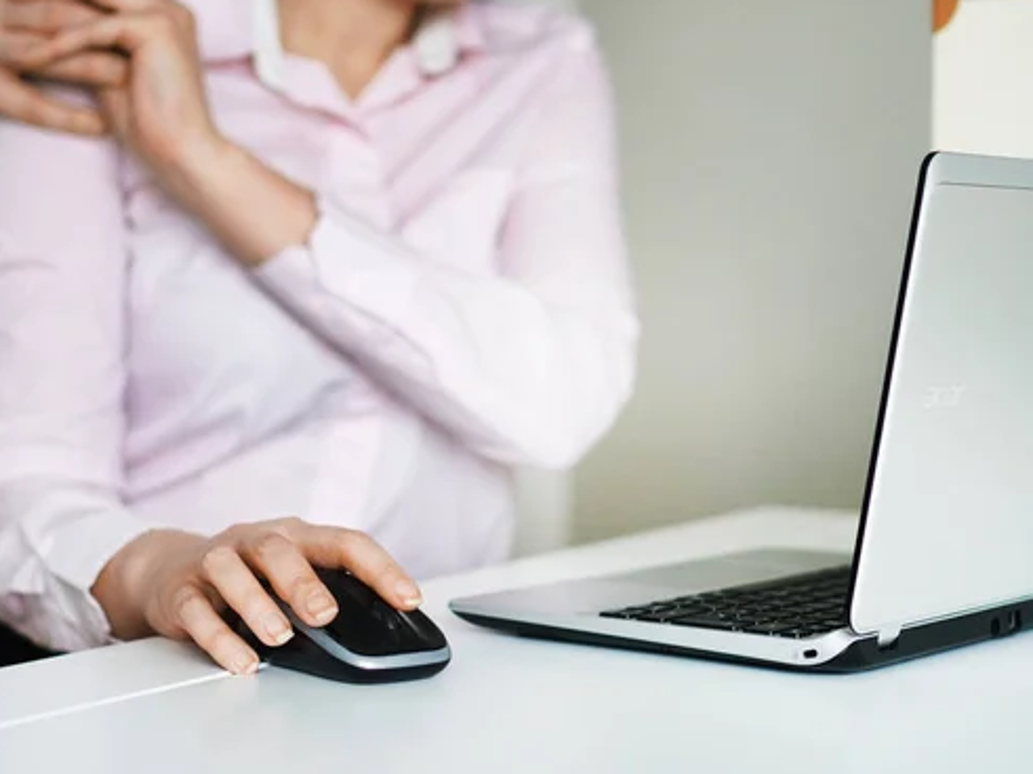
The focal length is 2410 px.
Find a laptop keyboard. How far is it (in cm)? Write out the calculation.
Position in the image: (758, 606)
Endpoints: (600, 615), (846, 600)
Size in the image = sqrt((846 - 600)^2 + (615 - 600)^2) = 246 px
Physical size ≈ 13.1 cm
Distance from the camera = focal length * physical size / size in the image = 2410 * 13.1 / 246 = 128.3 cm
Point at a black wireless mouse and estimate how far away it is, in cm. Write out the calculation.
Position in the image: (356, 638)
Endpoints: (232, 625), (449, 646)
Size in the image = sqrt((449 - 232)^2 + (646 - 625)^2) = 218 px
Physical size ≈ 10.7 cm
Distance from the camera = focal length * physical size / size in the image = 2410 * 10.7 / 218 = 118.3 cm
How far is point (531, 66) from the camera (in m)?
1.792
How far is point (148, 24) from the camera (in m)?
1.591
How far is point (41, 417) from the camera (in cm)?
157.7
